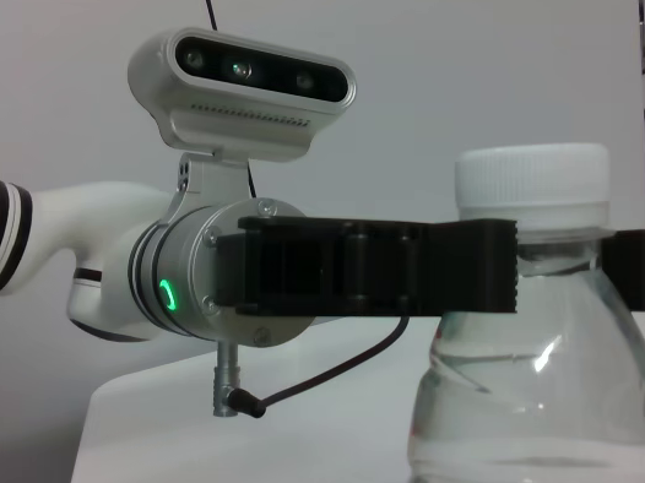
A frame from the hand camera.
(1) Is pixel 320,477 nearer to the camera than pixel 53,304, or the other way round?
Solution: Pixel 320,477, I think.
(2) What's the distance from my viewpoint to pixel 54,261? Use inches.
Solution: Around 27.4 inches.
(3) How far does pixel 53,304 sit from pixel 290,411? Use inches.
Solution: That's roughly 10.2 inches.
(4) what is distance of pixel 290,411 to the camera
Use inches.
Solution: Pixel 290,411 sits about 24.2 inches away.
